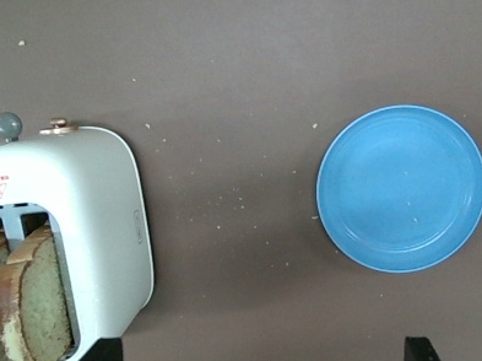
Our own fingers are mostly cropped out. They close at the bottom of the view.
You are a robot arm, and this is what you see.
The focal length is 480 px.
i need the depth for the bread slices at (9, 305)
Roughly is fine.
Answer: Approx. 35 cm
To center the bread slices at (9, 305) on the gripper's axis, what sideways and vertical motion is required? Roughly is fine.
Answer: Left by 20 cm, down by 6 cm
